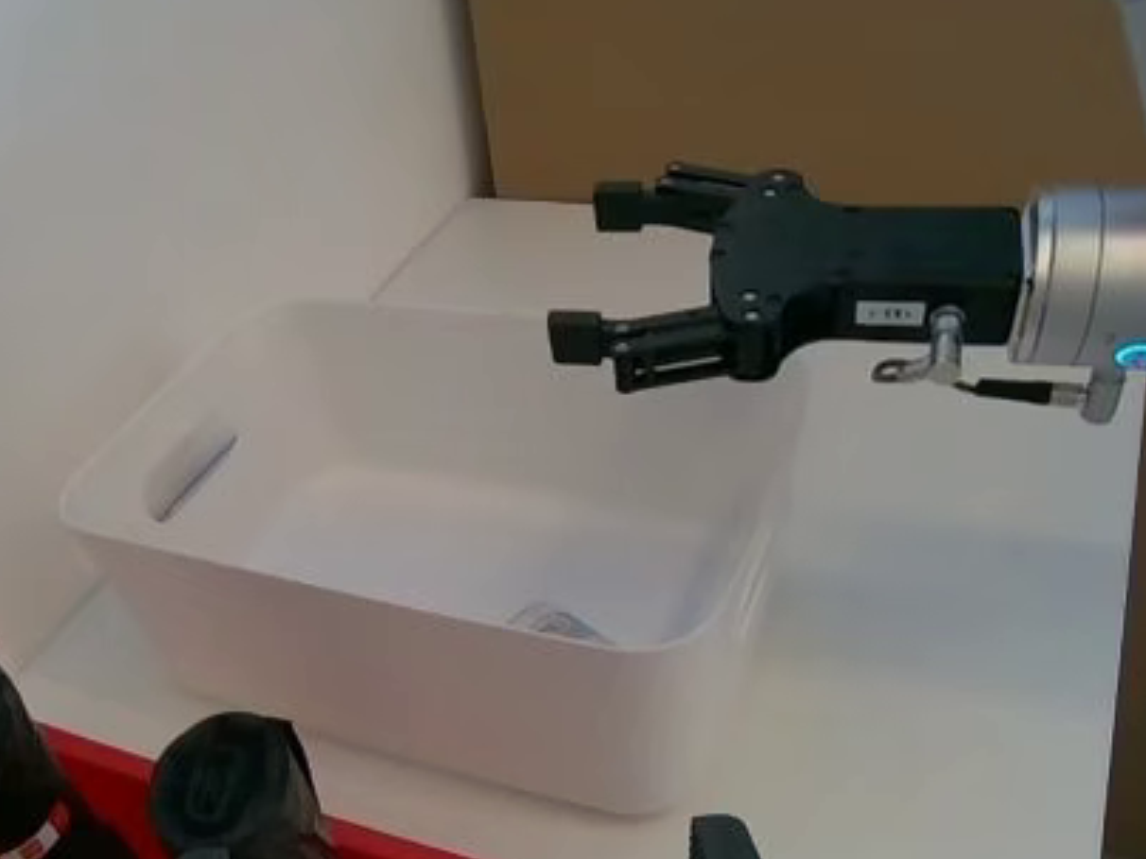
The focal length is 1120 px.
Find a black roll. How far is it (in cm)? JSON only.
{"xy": [231, 786], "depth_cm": 30.2}
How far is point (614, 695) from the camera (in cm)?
39.1
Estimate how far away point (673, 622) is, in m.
0.529
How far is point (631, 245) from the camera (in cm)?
82.0
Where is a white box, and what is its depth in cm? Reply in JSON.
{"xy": [333, 511], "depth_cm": 63.5}
